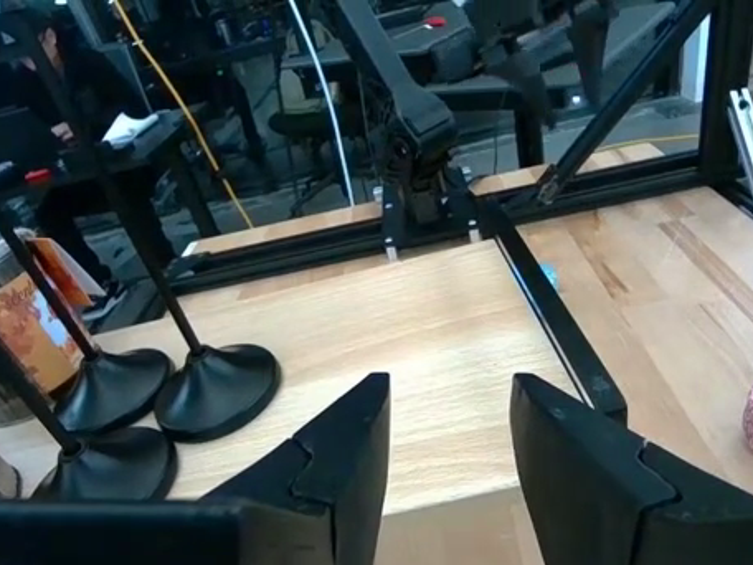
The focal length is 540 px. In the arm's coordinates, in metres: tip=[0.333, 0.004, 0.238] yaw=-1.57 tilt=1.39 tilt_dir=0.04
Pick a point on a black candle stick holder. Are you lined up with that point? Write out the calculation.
Black candle stick holder: at (118, 465)
Spot straight below the gripper: below the image
Error right in the image: about -0.160 m
Error up in the image: about 0.085 m
Image right, in the arm's axes = (cos(yaw), sin(yaw)) = (cos(-1.57), sin(-1.57)) = (0.001, -1.000)
Image up, in the arm's axes = (-sin(yaw), cos(yaw)) = (1.000, 0.001)
Move = error right * image right + error up * image up = -0.160 * (0.001, -1.000) + 0.085 * (1.000, 0.001) = (0.085, 0.160) m
Target = tip + move = (0.333, 0.004) + (0.085, 0.160) = (0.418, 0.164) m
Length of the move = sqrt(0.085^2 + 0.160^2) = 0.181 m
Lined up (within 0.02 m)? 0.181 >= 0.02, so no
